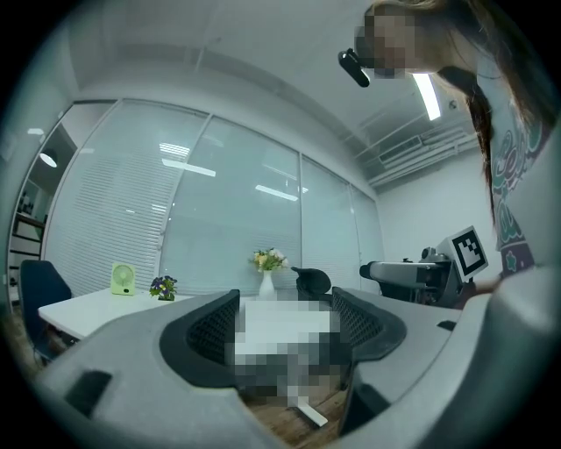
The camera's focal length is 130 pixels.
Of pixel (282,146) and pixel (264,168), which has the smaller depth? Answer: Pixel (264,168)
Of pixel (382,168) and pixel (266,174), which has the smaller depth? Answer: Pixel (266,174)
Of pixel (352,244) and pixel (394,220), which has the smaller depth? Answer: Pixel (352,244)
Estimate how far from the lens pixel (366,146) is. I need it in metres. Answer: About 2.13 m
Not the pixel distance, the real one: how far is pixel (382,168) from pixel (394,220) in metres? Answer: About 1.14 m
What's the distance between pixel (282,146) and pixel (352,244) in metres? Answer: About 1.51 m
